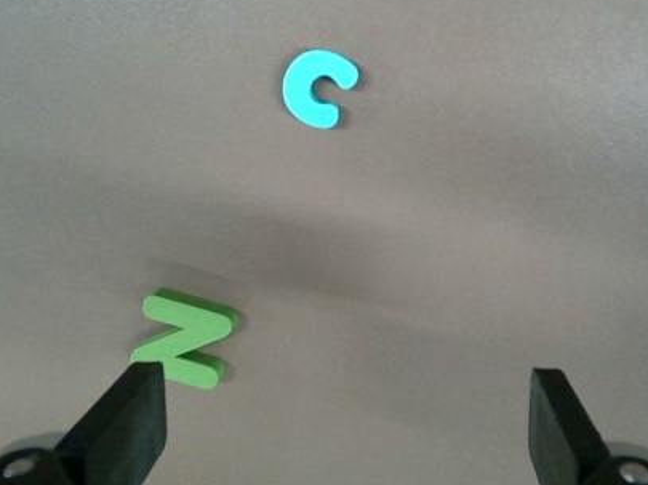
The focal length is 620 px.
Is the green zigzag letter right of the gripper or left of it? left
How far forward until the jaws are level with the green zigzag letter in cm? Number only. 5.1
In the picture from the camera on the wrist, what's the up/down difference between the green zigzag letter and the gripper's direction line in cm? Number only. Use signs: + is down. -0.2
